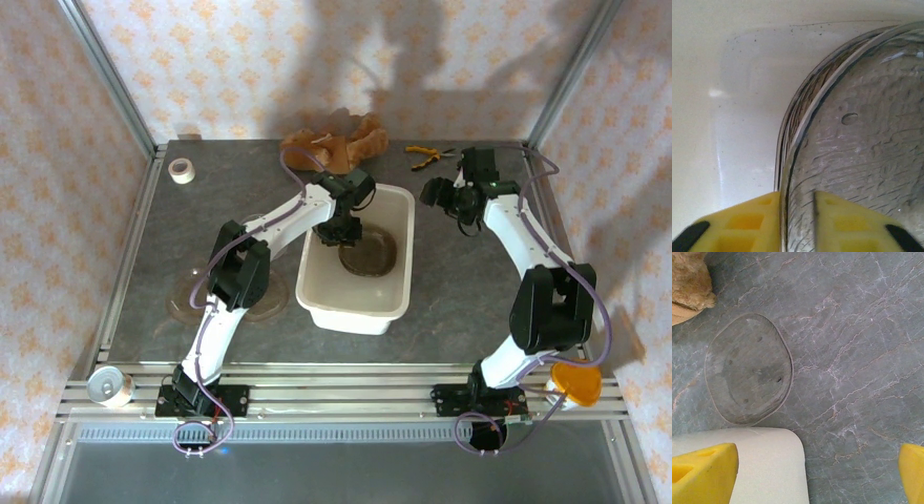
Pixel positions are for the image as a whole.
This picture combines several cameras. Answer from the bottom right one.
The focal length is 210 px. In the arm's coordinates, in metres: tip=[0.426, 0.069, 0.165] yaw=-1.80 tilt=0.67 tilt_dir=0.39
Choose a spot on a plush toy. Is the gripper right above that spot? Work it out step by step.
Plush toy: pixel (674, 283)
Where the gripper would land: (874, 417)
Offset right in the image ≈ -0.233 m
Offset up in the image ≈ 0.167 m
Image right, in the arm's axes = (cos(yaw), sin(yaw)) = (cos(-1.80), sin(-1.80)) = (-0.227, -0.974)
Image up, in the arm's axes = (-sin(yaw), cos(yaw)) = (0.974, -0.227)
Move = offset right · image right + offset up · image up = -0.233 · (-0.227, -0.974) + 0.167 · (0.974, -0.227) = (0.216, 0.189) m
Target = tip + move = (0.426, 0.069) + (0.216, 0.189) = (0.642, 0.258) m
Length of the move = √(0.216² + 0.189²) = 0.287 m
Lined up (within 0.02 m)? 0.287 ≥ 0.02, so no
